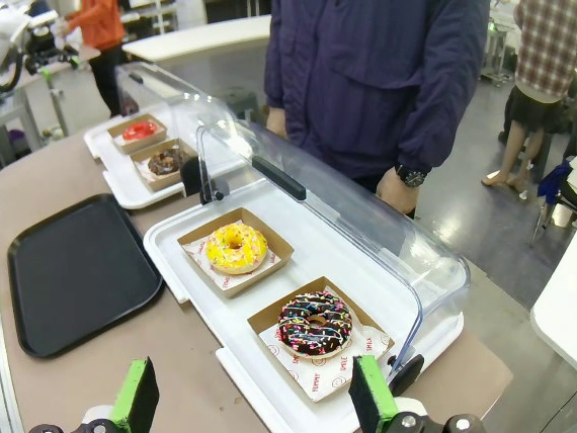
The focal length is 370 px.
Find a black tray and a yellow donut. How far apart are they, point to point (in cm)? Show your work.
Black tray: pixel (81, 270), depth ~ 57.2 cm
Yellow donut: pixel (237, 247), depth ~ 56.7 cm
Offset across the image ~ 28.1 cm
Depth offset = 57.2 - 56.7 = 0.5 cm
Straight-line distance = sqrt(offset across the image**2 + depth offset**2) = sqrt(28.1**2 + 0.5**2) = 28.1 cm
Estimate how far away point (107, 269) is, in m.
0.573
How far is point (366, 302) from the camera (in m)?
0.512
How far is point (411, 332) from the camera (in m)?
0.322
